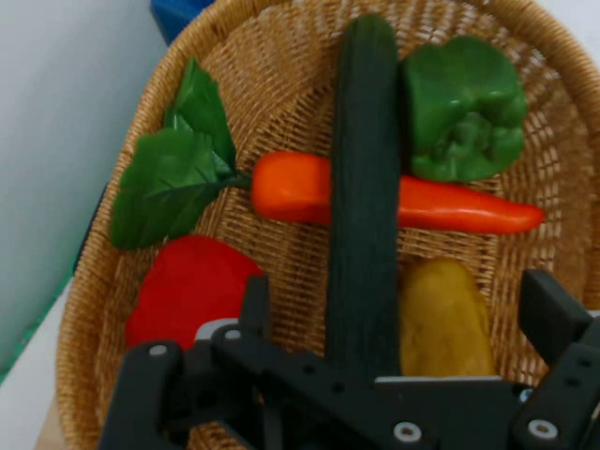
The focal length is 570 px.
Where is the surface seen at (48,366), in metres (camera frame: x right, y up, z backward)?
(-0.154, -0.087, -0.350)

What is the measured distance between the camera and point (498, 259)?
35.4cm

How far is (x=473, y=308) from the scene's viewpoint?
0.959 feet

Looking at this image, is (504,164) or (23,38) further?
(23,38)

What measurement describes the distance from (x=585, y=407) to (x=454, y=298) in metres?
0.20

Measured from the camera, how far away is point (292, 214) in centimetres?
35.4

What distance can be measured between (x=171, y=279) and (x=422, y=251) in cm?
15.8

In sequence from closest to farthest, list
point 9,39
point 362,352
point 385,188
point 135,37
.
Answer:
point 362,352 → point 385,188 → point 9,39 → point 135,37

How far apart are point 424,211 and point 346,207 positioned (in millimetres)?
65

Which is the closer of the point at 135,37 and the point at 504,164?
the point at 504,164

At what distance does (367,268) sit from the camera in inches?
11.26

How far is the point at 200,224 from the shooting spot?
0.37 m

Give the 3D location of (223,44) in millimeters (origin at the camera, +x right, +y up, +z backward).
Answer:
(-48, 113, -357)

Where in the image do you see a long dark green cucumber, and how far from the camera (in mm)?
(363, 187), 303 mm

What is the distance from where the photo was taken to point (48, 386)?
1.137 feet

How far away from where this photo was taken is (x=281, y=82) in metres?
0.39

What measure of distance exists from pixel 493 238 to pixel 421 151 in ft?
0.26

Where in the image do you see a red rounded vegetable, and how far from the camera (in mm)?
(187,286), 293 mm

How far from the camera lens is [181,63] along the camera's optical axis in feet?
1.10
